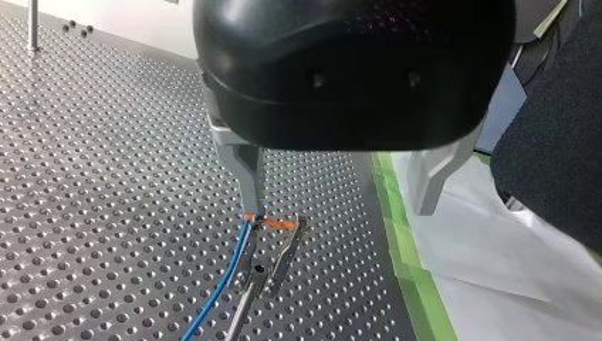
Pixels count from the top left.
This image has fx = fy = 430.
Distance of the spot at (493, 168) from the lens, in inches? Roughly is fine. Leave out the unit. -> 36
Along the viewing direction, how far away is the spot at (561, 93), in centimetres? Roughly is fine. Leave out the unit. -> 79
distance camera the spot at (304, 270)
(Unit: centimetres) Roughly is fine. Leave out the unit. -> 46
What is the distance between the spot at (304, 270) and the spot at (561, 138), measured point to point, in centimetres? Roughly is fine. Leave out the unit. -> 58
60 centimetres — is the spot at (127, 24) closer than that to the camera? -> No.
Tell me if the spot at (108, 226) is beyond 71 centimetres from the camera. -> No.
